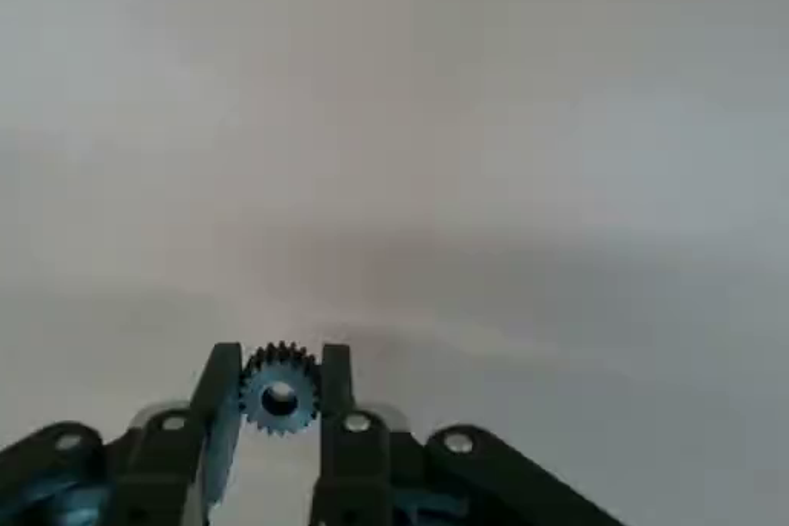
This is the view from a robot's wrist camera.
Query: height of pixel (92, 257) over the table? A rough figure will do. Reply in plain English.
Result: Relative to the table, the height of pixel (92, 257) is 0 centimeters.
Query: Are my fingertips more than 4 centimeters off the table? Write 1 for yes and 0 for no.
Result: 1.
